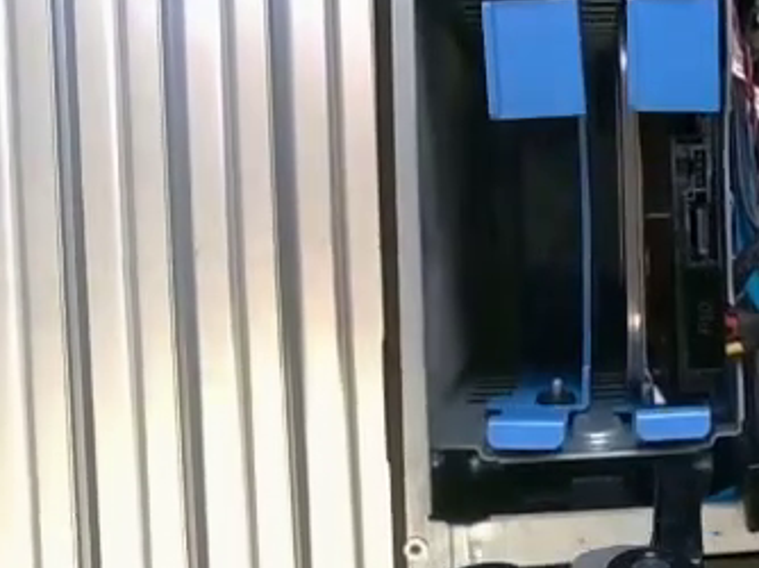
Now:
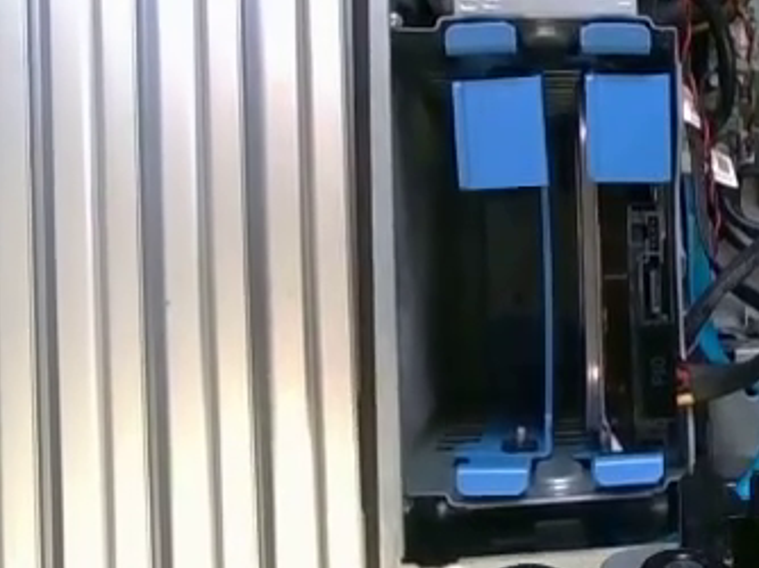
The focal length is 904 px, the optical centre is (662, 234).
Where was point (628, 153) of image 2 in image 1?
[672, 78]
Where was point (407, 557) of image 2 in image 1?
[435, 514]
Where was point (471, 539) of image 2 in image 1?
[502, 496]
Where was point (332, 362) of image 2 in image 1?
[364, 313]
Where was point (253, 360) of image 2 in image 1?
[283, 310]
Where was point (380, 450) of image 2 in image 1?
[406, 400]
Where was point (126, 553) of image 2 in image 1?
[158, 504]
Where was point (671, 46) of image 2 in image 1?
out of view
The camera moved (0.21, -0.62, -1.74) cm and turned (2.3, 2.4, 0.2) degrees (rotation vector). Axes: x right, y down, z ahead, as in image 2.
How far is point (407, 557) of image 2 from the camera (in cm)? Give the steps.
Match in image 1: (435, 514)
Lens distortion: small
With the camera's turn undone = (435, 514) rotated by (-2.3, -2.4, -0.2) degrees = (392, 559)
Disparity in x = 392 − 407 = -15 px
Pixels from centre = 392 − 662 = -270 px
Depth = (focal length × move right − pixels from centre × move ahead) / disparity = (904 × 0.21 − (-270) × (-1.74)) / (-15) = (189.84 − 469.8) / (-15) = -279.96 / (-15) = 18.7 cm
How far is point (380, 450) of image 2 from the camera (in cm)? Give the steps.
Match in image 1: (406, 400)
Lens distortion: small
With the camera's turn undone = (406, 400) rotated by (-2.3, -2.4, -0.2) degrees = (363, 441)
Disparity in x = 363 − 380 = -17 px
Pixels from centre = 363 − 662 = -299 px
Depth = (focal length × move right − pixels from centre × move ahead) / disparity = (904 × 0.21 − (-299) × (-1.74)) / (-17) = (189.84 − 520.26) / (-17) = -330.42 / (-17) = 19.4 cm
